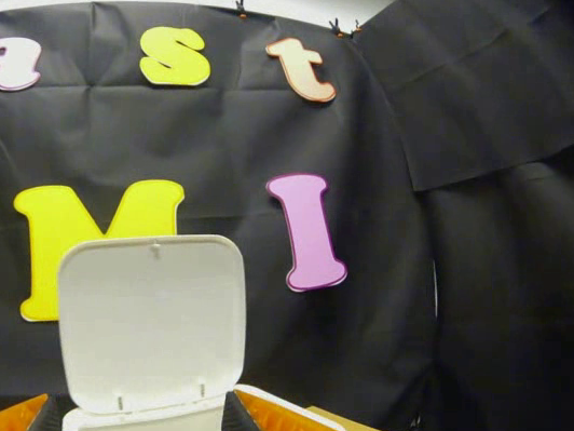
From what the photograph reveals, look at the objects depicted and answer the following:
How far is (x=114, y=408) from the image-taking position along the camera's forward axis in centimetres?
24.3

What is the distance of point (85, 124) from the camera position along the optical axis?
620 millimetres

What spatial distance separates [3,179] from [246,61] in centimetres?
73.7

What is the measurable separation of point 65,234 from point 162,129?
0.34 metres

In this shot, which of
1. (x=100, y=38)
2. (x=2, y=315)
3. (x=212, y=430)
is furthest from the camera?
(x=100, y=38)

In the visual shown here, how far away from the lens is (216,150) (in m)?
0.77

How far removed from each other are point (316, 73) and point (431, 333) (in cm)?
85.9

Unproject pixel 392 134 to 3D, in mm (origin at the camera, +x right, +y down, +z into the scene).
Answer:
(321, -258, 946)

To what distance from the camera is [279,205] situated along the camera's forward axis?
2.605ft

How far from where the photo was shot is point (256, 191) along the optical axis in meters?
0.78

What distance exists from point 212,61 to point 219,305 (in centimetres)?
79.2

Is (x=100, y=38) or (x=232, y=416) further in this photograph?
(x=100, y=38)

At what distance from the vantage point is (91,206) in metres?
0.57

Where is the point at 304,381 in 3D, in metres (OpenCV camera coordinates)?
(0.075, 0.432, 0.740)

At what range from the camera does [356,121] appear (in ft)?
3.08

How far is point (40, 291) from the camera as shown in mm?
475

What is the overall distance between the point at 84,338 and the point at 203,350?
0.387 ft

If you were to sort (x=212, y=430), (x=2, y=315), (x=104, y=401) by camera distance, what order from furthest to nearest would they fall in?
(x=2, y=315) > (x=212, y=430) > (x=104, y=401)

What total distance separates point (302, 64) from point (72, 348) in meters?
1.01

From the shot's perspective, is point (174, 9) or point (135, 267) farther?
point (174, 9)

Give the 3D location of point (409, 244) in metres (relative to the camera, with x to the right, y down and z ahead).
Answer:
(0.330, 0.073, 0.868)

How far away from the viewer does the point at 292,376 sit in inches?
28.93

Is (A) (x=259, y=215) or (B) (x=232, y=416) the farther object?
(A) (x=259, y=215)
